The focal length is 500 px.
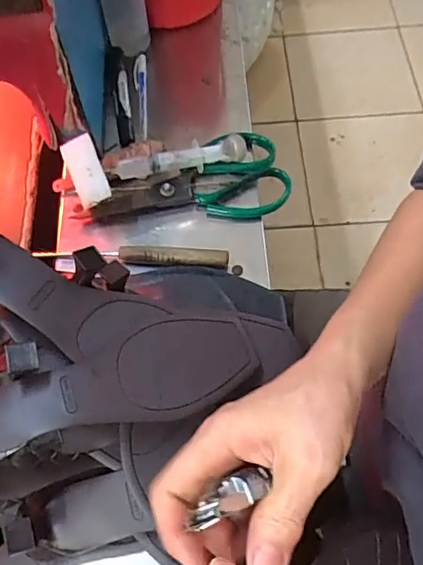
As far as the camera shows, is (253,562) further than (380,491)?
No

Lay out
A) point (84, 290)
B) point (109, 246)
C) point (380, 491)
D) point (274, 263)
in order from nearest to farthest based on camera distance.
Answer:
1. point (380, 491)
2. point (84, 290)
3. point (109, 246)
4. point (274, 263)

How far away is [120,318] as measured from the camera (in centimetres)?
37.6

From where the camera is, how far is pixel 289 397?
0.843 feet

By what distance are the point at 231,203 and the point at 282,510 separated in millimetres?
331

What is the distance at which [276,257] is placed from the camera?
139.1 centimetres

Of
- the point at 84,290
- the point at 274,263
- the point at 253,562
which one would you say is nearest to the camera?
the point at 253,562

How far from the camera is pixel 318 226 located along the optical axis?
1457mm

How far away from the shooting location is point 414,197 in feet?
1.288

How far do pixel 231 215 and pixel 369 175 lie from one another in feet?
3.898

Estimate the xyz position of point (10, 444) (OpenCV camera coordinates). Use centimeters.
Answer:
(-12.1, 9.8, 29.5)

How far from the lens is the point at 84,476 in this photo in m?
0.354

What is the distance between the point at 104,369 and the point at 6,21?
0.864ft

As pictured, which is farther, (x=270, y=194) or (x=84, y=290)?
(x=270, y=194)

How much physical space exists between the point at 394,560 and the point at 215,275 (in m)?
0.254

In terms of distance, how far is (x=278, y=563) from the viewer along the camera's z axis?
8.91 inches

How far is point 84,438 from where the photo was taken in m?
0.347

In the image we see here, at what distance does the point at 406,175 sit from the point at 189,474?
149.2 cm

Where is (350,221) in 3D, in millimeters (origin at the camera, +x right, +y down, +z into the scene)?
(400, -175, 1481)

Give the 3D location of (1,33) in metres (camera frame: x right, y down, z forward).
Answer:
(-0.156, -0.186, 0.380)

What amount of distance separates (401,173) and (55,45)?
1357 millimetres

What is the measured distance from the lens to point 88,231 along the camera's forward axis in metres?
0.490

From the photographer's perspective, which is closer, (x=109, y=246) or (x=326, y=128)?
(x=109, y=246)
